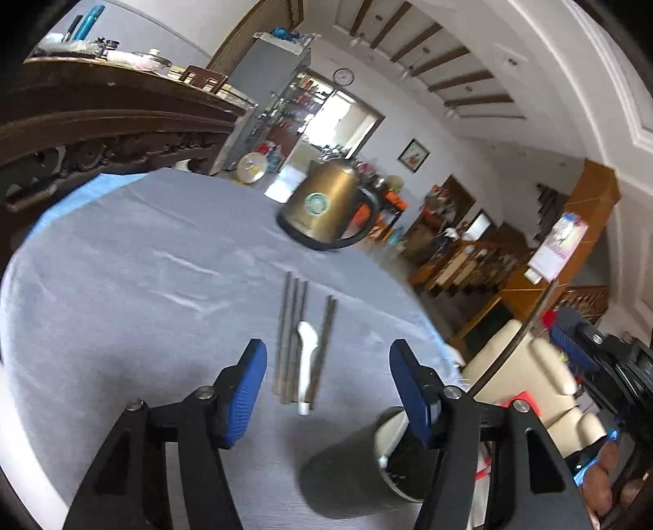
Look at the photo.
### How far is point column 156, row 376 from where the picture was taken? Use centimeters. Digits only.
16.9

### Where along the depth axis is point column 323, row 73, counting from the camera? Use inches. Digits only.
132.8

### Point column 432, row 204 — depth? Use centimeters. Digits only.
480.7

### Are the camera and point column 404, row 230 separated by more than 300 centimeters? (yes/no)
yes

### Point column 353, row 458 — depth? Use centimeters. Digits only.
21.8

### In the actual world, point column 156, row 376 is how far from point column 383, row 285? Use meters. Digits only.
0.625

